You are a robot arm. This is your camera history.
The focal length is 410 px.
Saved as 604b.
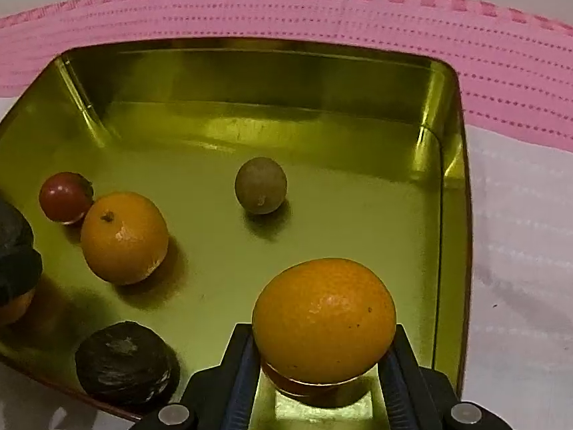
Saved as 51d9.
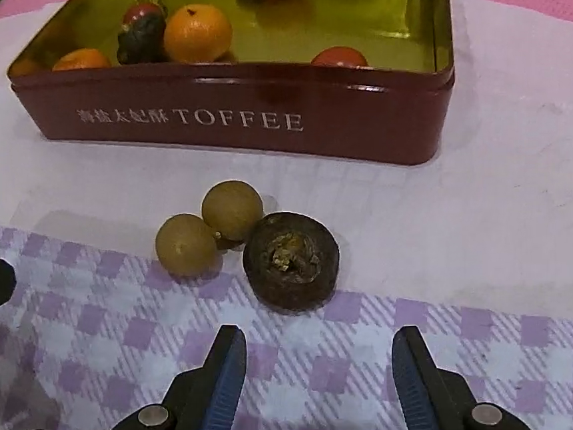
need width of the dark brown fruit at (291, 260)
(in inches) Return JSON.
{"value_in": 1.4}
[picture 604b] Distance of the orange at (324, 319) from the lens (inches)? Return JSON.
{"value_in": 3.8}
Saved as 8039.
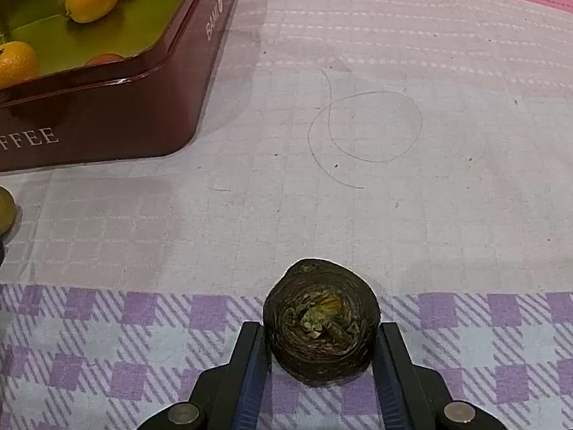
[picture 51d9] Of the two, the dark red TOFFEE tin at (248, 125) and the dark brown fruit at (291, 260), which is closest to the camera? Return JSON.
{"value": "dark brown fruit"}
